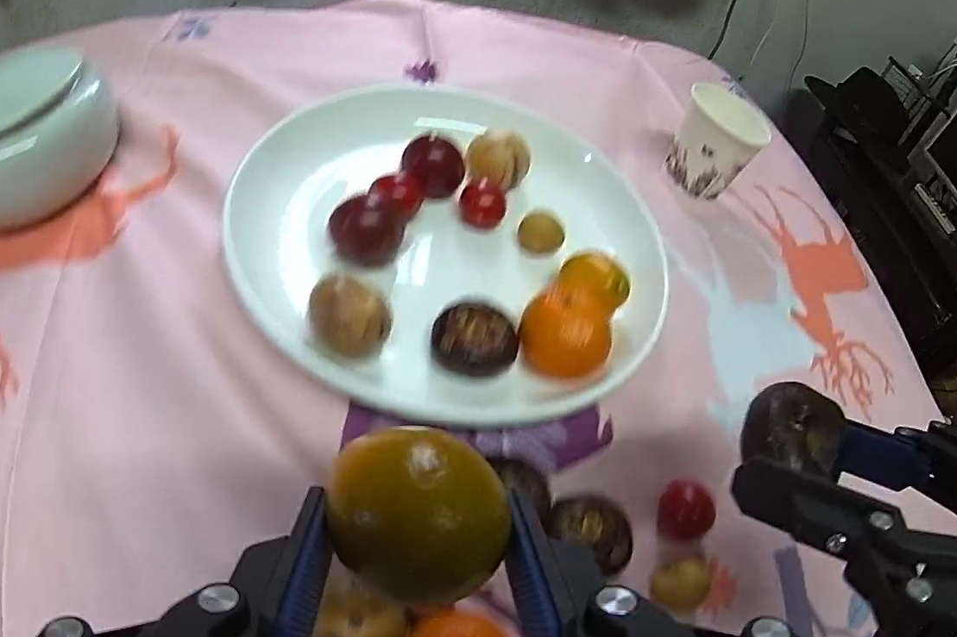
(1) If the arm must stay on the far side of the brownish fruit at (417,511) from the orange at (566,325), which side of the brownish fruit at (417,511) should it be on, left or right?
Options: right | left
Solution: left
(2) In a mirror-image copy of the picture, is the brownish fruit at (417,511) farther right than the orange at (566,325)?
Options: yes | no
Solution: yes
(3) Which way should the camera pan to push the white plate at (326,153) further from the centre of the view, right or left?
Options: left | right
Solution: right
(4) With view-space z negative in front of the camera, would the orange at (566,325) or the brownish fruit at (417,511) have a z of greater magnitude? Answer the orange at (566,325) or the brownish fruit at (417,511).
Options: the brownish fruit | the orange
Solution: the orange
